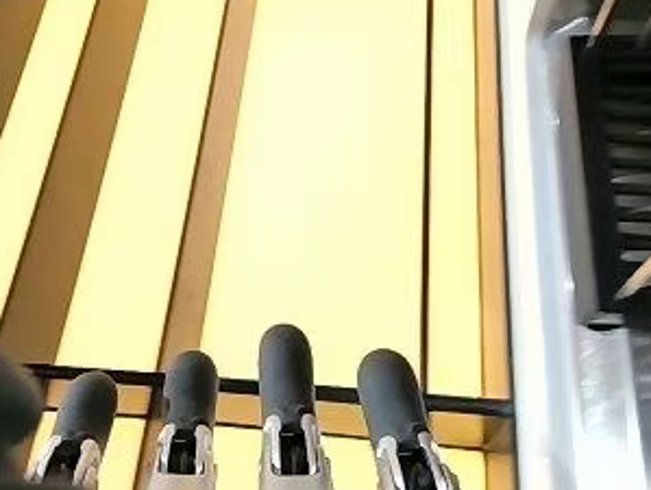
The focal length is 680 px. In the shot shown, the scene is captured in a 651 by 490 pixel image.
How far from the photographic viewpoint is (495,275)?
23.60 inches

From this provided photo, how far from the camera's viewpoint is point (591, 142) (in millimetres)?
496

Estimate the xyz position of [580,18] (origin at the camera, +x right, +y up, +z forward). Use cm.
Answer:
(18.1, 16.5, 54.8)

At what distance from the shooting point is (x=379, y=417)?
0.442 ft

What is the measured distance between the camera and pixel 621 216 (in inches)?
18.28

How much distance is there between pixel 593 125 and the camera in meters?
0.50

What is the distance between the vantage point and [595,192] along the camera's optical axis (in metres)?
0.48

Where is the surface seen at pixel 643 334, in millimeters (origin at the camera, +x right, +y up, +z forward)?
(168, -49, 408)

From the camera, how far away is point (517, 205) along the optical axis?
22.97 inches

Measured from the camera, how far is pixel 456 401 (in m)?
0.54

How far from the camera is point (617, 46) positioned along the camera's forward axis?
0.52 m

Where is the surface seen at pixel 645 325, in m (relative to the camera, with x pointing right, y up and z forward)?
(0.174, -0.046, 0.421)
